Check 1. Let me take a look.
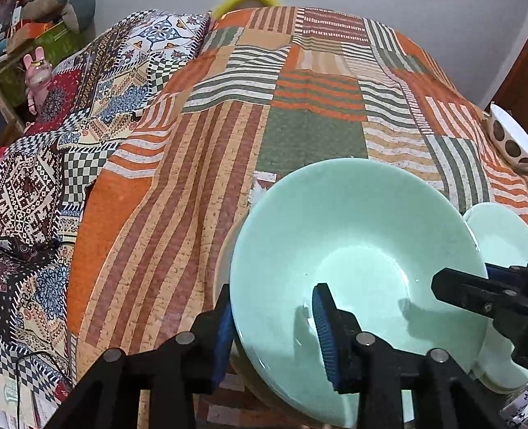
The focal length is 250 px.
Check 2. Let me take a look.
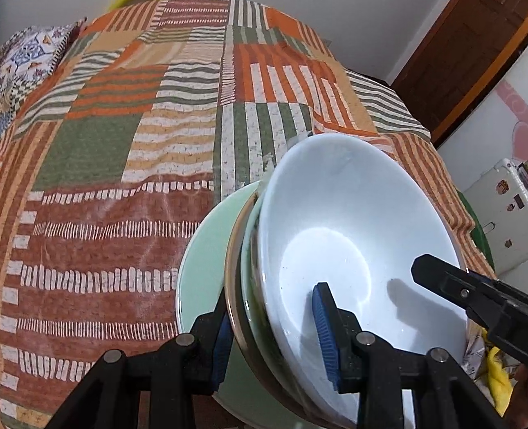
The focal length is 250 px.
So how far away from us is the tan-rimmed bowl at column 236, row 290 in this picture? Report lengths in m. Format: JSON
{"answer_m": 0.090}
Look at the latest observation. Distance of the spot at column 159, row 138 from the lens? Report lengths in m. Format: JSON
{"answer_m": 0.224}
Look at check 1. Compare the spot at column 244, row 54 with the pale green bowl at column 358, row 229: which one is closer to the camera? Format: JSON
{"answer": "pale green bowl at column 358, row 229"}
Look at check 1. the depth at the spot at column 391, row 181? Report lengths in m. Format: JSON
{"answer_m": 0.141}
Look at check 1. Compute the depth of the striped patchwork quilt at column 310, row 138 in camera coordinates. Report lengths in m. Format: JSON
{"answer_m": 0.248}
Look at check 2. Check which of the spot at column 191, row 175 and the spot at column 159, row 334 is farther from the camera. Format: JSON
{"answer": "spot at column 191, row 175"}
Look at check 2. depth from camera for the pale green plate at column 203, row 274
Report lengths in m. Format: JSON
{"answer_m": 0.147}
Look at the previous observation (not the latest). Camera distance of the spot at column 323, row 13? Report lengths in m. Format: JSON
{"answer_m": 0.552}
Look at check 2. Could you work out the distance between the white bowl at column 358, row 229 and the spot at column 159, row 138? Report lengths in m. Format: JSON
{"answer_m": 0.197}
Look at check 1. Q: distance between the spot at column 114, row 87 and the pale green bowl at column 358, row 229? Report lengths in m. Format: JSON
{"answer_m": 0.583}
